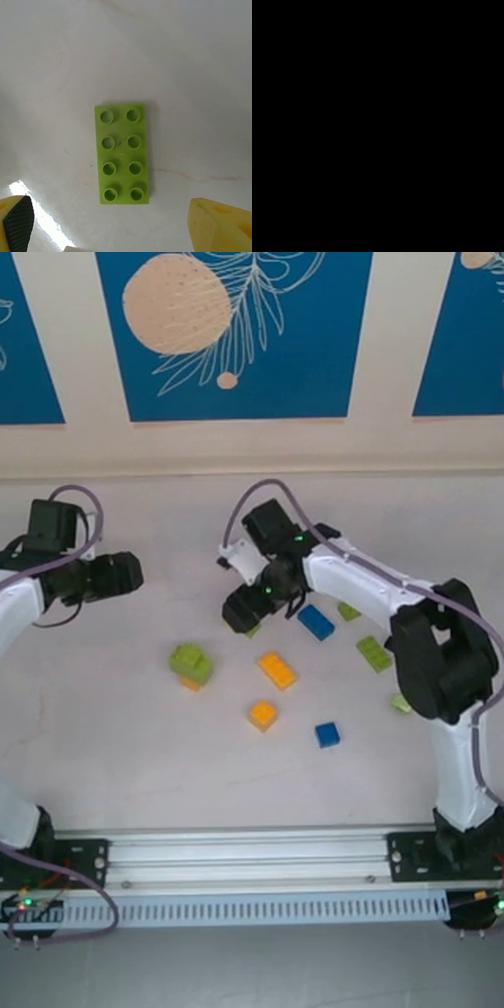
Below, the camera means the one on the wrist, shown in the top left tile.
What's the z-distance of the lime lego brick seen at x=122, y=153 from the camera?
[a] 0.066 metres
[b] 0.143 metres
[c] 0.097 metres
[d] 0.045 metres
b
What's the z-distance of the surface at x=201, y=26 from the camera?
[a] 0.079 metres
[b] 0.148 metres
b
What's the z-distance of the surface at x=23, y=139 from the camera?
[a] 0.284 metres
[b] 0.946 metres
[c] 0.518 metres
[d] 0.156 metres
d
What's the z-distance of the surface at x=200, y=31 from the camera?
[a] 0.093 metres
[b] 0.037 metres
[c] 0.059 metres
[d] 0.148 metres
d
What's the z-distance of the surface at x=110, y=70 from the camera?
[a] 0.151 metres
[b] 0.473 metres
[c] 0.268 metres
a
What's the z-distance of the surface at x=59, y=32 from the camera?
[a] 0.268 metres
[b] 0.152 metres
b
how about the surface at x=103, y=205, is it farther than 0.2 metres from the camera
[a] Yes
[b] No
b
